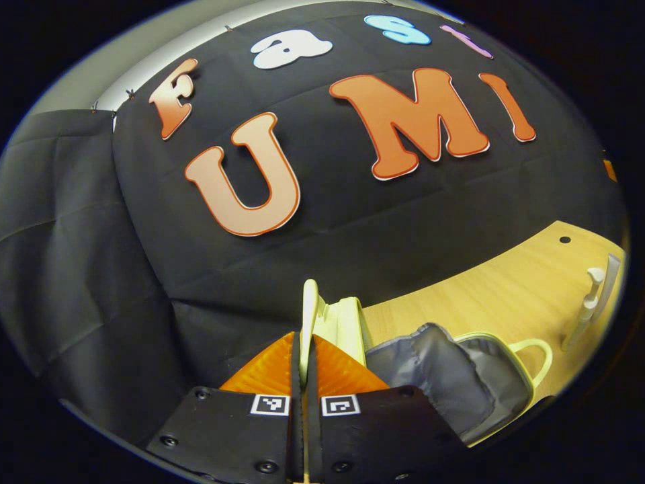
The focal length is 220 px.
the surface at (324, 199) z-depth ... 55.5 cm
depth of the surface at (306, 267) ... 64.3 cm
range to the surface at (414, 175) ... 51.1 cm
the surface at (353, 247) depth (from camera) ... 60.8 cm
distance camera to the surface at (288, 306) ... 70.0 cm
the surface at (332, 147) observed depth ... 49.9 cm
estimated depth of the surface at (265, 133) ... 48.6 cm
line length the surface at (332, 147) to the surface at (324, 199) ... 15.8 cm
